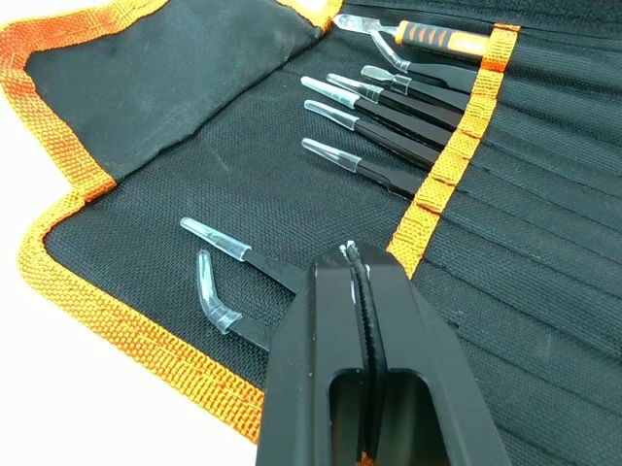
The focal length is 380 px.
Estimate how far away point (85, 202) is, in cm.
12.1
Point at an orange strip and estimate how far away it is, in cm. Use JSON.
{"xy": [413, 233], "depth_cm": 11.8}
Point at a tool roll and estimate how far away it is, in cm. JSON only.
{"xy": [162, 104], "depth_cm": 14.5}
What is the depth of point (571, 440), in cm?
8.7
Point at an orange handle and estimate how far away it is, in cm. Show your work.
Position in the image: (439, 39)
Edge pixels: (398, 31), (484, 48)
Span in the image = √((484 - 398)² + (48 - 31)²) = 88 px
True span ≈ 3.7 cm
Distance from the camera = focal length · true span / span in the image = 380 · 3.7 / 88 = 16.0 cm
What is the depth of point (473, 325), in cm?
10.2
